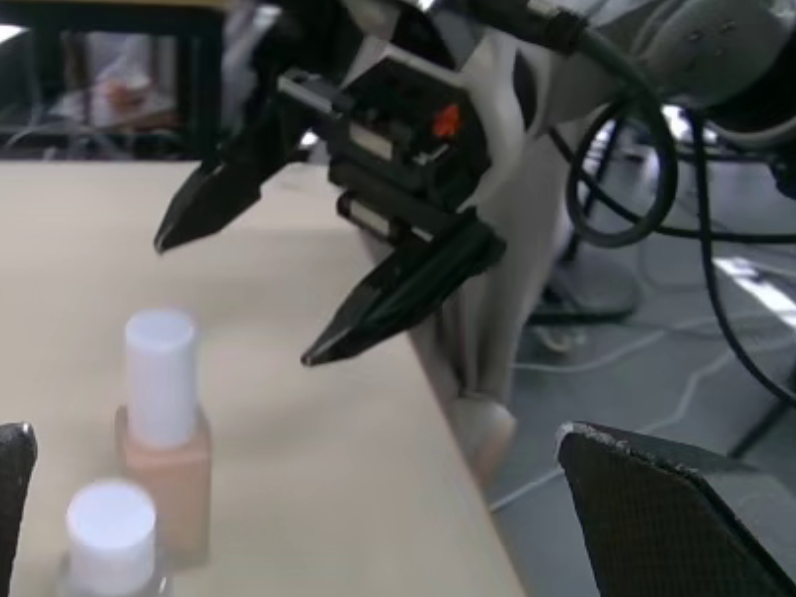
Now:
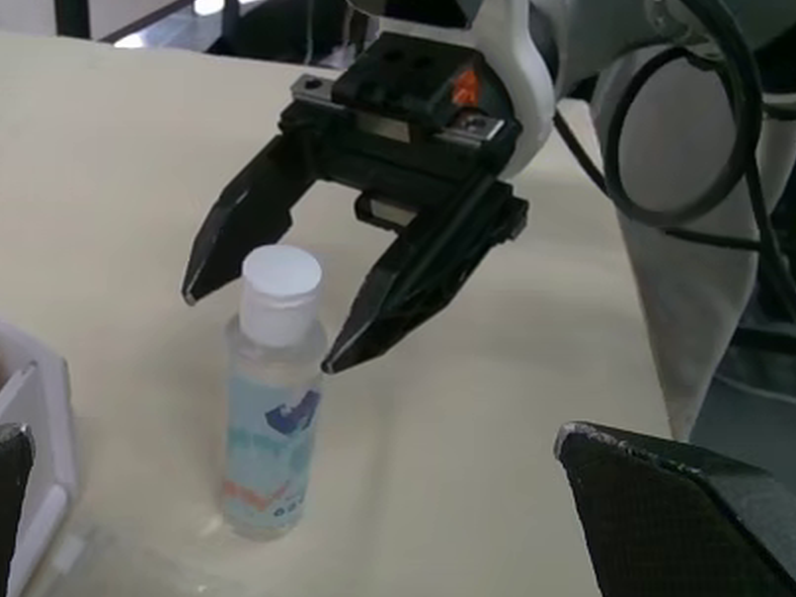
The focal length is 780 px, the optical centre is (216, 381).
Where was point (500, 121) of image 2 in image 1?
moved
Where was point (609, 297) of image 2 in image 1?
[398, 375]
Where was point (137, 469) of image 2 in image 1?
out of view
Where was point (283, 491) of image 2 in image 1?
out of view
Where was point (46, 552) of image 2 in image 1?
out of view
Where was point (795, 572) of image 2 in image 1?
on the gripper
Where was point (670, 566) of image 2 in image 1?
on the gripper
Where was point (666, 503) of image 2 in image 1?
on the gripper
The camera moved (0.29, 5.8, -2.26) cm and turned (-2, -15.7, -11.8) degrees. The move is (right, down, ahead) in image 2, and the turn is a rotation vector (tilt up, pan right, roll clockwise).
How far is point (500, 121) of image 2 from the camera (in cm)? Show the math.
Same point in image 1: it moved, so can't triangulate
Depth by eye ≈ 23.7 cm
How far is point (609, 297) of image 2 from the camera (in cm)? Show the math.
Same point in image 1: (398, 375)
Lens distortion: small
Corrected for the turn = (398, 375) rotated by (2, 15.7, 11.8) degrees = (644, 411)
Parallax in y = 411 − 297 = 114 px
Pixels from centre = 411 − 381 = 30 px
Depth = (focal length × move down − pixels from centre × move ahead) / parallax = (780 × 5.8 − 30 × (-2.26)) / 114 = (4524 − (-67.8)) / 114 = 4591.8 / 114 = 40.3 cm
